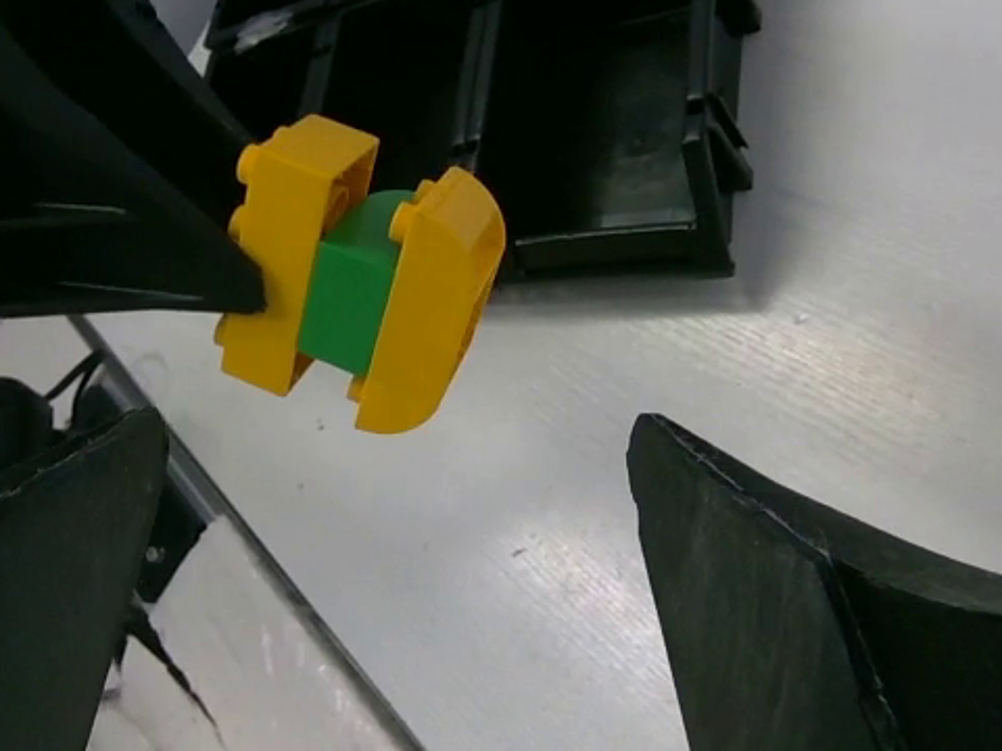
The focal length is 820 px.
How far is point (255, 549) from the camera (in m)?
0.525
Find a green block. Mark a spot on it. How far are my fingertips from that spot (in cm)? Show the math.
Where the fingertips would meet: at (393, 426), depth ≈ 14.9 cm
Green block: at (351, 295), depth ≈ 18.4 cm
Ahead = object depth - fingertip depth = 18.4 - 14.9 = 3.5 cm
Right of the fingertips ≈ -1.1 cm
Down from the fingertips ≈ -2.5 cm
Total distance = √(ahead² + right² + down²) = √(3.5² + (-1.1)² + (-2.5)²) = 4.4 cm
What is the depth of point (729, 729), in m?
0.098
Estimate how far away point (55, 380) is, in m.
0.725
